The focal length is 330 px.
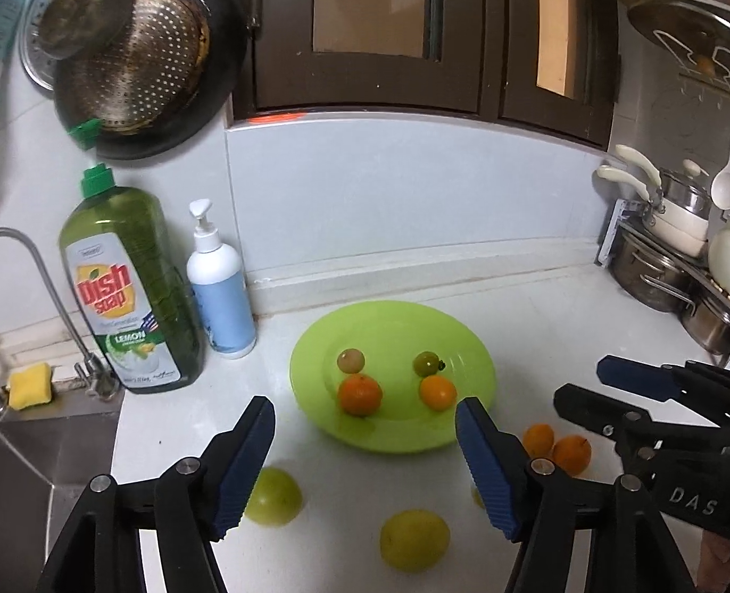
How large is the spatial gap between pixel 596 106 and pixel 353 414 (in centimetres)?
76.2

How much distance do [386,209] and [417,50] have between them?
0.262m

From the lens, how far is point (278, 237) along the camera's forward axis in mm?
399

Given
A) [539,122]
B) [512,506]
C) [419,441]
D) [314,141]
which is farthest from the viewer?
[539,122]

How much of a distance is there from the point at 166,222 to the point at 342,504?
358 mm

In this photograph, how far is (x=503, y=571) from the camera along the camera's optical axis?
171mm

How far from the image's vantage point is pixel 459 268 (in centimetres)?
50.3

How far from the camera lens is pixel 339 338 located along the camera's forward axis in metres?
0.385

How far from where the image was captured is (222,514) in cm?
6.0

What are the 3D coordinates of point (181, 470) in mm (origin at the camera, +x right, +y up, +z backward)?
(-48, -44, -66)

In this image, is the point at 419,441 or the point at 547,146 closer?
the point at 419,441

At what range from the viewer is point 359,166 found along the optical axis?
38.1 cm

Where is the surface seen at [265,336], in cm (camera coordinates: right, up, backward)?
(-12.8, -5.0, -40.4)

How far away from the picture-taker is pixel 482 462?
0.268ft

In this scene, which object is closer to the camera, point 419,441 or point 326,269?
point 419,441

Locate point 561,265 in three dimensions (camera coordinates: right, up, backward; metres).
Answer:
(0.403, 0.069, -0.583)

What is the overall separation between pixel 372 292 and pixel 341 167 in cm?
18.5

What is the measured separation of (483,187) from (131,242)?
1.483 ft

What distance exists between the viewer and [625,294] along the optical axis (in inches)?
20.58

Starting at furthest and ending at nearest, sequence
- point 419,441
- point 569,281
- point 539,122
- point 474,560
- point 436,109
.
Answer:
point 569,281 → point 539,122 → point 436,109 → point 419,441 → point 474,560

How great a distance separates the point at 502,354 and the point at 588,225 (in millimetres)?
429

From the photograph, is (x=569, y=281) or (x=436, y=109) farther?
(x=569, y=281)

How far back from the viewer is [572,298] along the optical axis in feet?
1.627
